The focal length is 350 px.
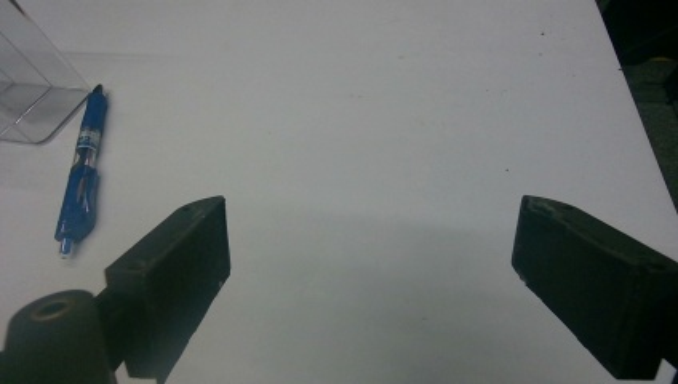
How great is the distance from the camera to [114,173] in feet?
0.711

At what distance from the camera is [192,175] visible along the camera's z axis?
20.8cm

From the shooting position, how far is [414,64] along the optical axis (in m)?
0.242

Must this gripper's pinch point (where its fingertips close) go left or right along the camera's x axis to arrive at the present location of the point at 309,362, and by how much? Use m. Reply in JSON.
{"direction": "left", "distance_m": 0.021}

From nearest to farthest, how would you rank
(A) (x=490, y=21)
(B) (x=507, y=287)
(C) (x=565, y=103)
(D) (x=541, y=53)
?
(B) (x=507, y=287)
(C) (x=565, y=103)
(D) (x=541, y=53)
(A) (x=490, y=21)

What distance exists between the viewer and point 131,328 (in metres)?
0.063

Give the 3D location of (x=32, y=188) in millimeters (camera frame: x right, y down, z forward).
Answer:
(-193, -2, 218)

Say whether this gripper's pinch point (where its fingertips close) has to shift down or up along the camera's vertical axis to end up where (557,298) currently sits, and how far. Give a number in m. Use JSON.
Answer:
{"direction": "down", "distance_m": 0.019}

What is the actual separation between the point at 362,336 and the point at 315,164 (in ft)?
0.321

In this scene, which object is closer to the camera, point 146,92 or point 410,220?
point 410,220

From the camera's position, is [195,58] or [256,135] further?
[195,58]

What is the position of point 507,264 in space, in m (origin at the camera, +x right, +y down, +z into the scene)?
(0.076, 0.033, 0.155)

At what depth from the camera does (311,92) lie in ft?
0.781

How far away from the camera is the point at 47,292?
174 mm

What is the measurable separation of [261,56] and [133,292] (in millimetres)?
243

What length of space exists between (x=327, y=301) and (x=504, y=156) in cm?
12.2

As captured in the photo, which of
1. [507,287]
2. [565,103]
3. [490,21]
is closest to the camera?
[507,287]

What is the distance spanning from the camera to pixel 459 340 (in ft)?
0.458

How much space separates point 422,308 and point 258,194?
0.342 feet

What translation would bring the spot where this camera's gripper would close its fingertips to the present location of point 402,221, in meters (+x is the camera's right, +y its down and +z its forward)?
(0.023, 0.009, 0.061)

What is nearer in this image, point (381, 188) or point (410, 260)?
point (410, 260)

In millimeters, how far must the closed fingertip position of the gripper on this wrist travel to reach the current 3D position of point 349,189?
76

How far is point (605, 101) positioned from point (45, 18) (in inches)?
20.00

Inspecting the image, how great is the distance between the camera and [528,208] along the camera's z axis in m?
0.089

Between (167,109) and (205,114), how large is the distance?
0.032 m

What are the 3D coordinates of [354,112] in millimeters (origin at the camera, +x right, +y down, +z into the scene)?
(10, -50, 222)

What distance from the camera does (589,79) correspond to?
214 mm
